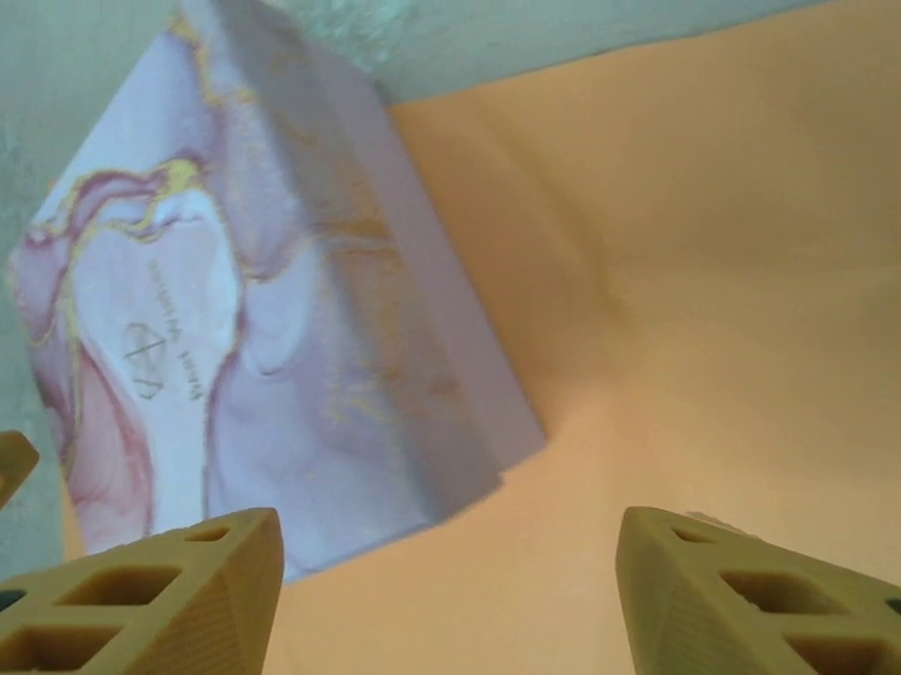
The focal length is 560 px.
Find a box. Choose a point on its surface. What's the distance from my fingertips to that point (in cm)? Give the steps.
Where the fingertips would meet: pixel (451, 533), depth ≈ 9.4 cm
Box: pixel (241, 310), depth ≈ 14.1 cm
Forward = object depth − fingertip depth = 14.1 − 9.4 = 4.7 cm
Right of the fingertips ≈ -5.3 cm
Down from the fingertips ≈ -4.0 cm
Straight-line distance = √(forward² + right² + down²) = √(4.7² + (-5.3)² + (-4.0)²) = 8.1 cm
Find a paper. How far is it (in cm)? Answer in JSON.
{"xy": [704, 253], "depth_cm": 14.6}
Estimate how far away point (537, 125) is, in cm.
16.9
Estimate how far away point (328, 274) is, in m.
0.13
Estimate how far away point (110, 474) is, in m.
0.18
